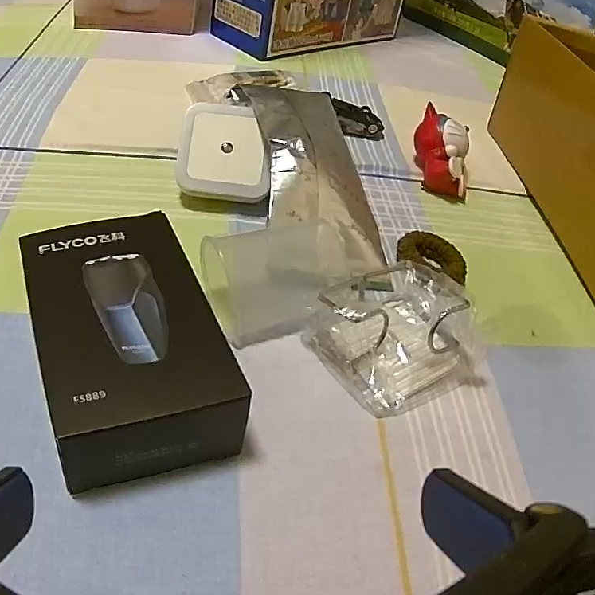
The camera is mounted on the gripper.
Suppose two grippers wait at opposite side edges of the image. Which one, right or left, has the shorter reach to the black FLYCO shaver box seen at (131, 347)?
left
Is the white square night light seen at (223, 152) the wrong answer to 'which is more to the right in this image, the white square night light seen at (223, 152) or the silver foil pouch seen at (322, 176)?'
yes
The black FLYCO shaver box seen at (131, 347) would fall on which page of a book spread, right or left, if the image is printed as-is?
left
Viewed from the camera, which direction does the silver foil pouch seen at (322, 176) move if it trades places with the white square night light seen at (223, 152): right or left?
left
